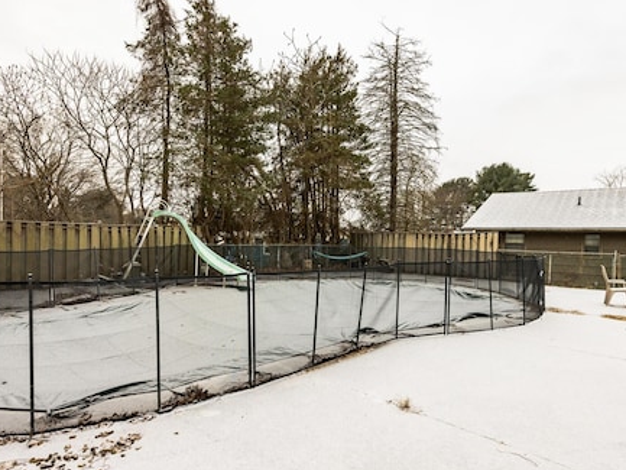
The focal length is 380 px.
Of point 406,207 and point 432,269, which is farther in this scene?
point 406,207

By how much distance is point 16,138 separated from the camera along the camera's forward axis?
56.2ft

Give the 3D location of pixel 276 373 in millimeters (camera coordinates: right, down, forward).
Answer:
(-450, 1773, 4839)

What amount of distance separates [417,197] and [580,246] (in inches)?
308

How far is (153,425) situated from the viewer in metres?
3.51

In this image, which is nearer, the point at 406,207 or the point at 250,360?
the point at 250,360

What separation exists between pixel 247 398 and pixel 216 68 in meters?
14.9

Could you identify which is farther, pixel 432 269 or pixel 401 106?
pixel 401 106

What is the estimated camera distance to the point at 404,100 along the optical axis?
1805cm

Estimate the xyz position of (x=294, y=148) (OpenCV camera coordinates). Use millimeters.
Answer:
(-843, -4089, 18398)

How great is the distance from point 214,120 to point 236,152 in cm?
149

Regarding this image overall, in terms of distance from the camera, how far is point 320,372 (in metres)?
4.95

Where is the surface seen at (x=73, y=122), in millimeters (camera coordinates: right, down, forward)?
(-10632, -4992, 17751)

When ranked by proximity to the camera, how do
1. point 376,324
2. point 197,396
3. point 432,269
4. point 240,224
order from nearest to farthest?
point 197,396 < point 376,324 < point 432,269 < point 240,224

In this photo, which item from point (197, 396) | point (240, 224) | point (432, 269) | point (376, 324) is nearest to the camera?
point (197, 396)

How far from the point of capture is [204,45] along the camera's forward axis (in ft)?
51.8

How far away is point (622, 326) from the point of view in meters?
7.43

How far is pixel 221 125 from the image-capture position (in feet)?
52.9

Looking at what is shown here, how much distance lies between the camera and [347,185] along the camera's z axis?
17.8 m

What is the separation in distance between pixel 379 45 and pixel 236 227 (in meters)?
10.8

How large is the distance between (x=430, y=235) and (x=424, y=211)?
6.03 metres

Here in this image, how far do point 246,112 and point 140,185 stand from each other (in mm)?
6379

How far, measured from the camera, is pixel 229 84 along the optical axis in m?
16.0
